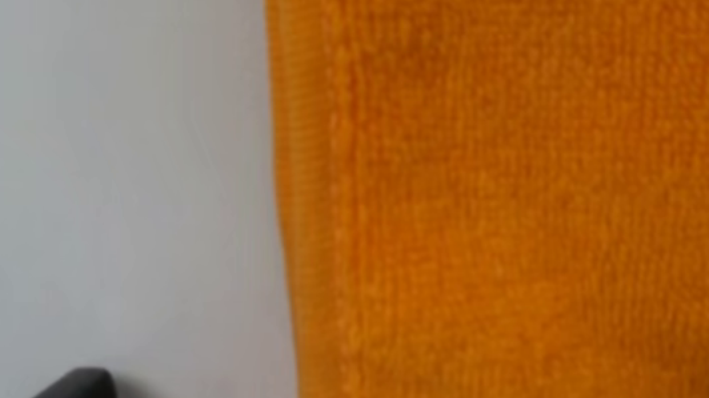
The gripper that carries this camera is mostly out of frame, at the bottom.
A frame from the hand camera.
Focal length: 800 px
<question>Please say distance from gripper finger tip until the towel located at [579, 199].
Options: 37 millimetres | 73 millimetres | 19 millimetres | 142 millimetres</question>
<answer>37 millimetres</answer>
